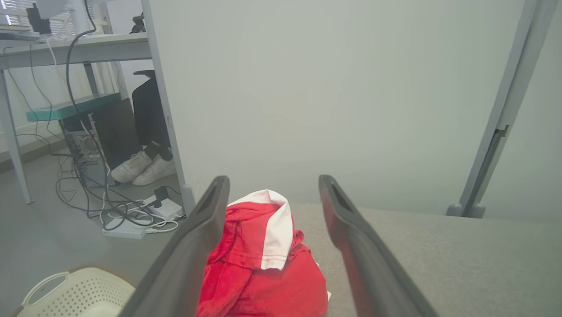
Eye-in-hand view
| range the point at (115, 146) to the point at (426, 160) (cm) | 158.5 |
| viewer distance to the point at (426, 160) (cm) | 68.4 |
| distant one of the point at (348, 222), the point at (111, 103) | point at (111, 103) |
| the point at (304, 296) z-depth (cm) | 25.4 |
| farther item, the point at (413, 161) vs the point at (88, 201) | point at (88, 201) |
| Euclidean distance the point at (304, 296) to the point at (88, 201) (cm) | 137.1 |
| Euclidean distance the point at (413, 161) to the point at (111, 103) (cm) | 161.6 |
